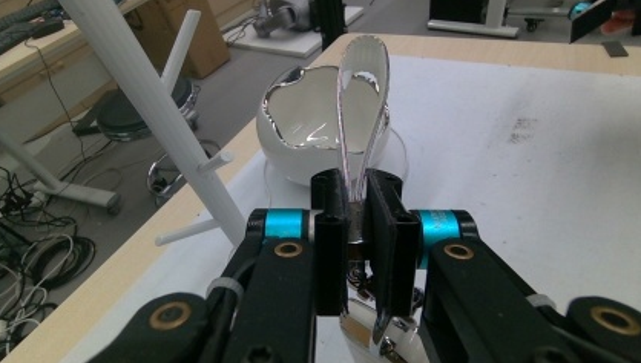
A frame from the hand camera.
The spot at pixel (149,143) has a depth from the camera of 175.1 centimetres.
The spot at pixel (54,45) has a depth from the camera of 106.7 centimetres.
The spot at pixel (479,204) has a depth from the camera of 32.6 centimetres.
